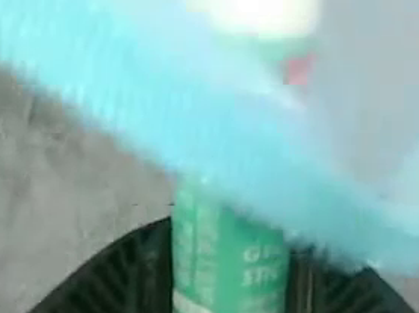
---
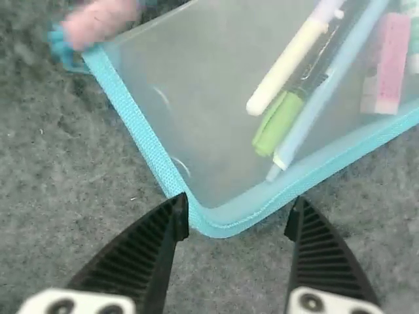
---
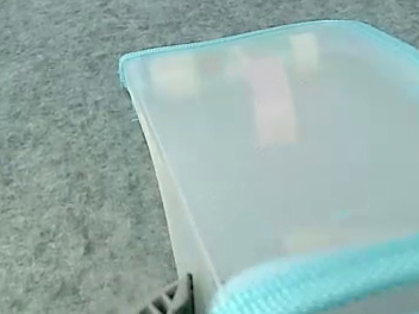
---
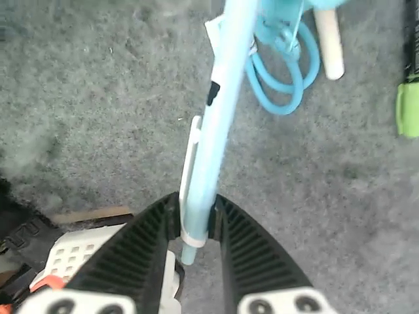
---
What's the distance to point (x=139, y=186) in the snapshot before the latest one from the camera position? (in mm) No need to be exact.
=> 226 mm.
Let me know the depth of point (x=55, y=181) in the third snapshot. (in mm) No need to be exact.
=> 235 mm.
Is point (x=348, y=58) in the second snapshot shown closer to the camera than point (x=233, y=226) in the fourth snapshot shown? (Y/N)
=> N.
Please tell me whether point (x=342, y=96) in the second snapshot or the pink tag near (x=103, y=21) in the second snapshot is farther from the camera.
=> Point (x=342, y=96) in the second snapshot.
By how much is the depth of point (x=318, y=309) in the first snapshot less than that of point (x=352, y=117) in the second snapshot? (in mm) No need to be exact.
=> 85 mm.
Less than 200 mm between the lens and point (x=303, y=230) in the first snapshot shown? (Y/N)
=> Y.
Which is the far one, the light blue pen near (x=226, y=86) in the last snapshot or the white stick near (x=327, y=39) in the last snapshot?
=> The white stick.
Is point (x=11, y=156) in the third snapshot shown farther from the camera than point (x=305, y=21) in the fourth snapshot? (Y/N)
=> Y.
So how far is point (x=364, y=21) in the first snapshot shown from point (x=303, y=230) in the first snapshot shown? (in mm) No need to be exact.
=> 101 mm.
